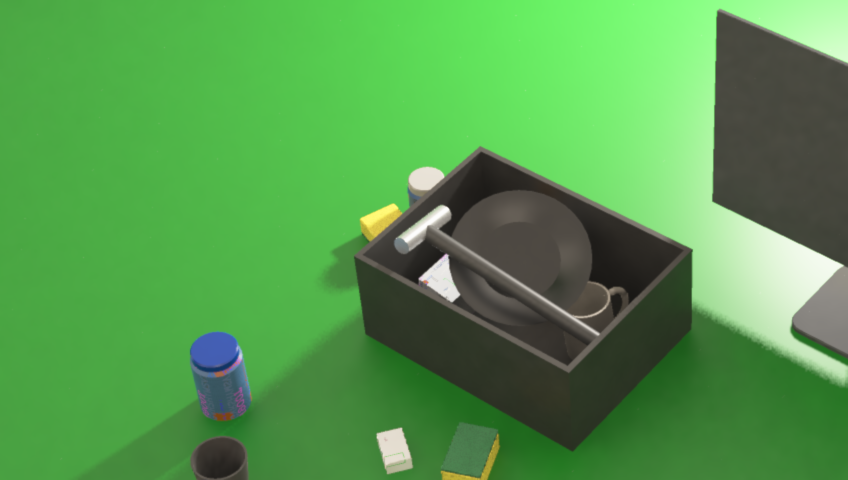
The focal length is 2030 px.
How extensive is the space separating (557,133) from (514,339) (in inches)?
25.93

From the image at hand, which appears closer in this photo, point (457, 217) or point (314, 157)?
point (457, 217)

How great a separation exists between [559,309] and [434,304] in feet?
0.595

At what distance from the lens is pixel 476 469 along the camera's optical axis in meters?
2.880

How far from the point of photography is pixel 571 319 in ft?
9.640

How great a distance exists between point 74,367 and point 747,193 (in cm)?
106.6

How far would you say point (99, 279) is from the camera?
3.278m

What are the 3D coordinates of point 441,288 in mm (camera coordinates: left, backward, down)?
(-26, -3062, 73)

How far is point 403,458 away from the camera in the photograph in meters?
2.927

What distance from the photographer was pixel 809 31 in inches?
141.08

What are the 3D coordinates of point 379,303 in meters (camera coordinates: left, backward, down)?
(0.067, -3.057, 0.095)

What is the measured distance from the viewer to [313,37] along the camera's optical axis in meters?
3.687

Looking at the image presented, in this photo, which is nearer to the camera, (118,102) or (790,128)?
(790,128)

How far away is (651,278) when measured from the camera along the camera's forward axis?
10.074 ft

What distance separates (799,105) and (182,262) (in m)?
1.031

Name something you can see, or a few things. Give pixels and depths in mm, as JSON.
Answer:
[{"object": "sponge", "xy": [471, 453], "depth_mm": 2902}, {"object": "hammer", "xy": [489, 272], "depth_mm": 2984}]

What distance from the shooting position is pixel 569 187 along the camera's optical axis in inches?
131.66

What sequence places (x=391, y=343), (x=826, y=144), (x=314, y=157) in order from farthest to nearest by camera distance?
(x=314, y=157) > (x=391, y=343) > (x=826, y=144)
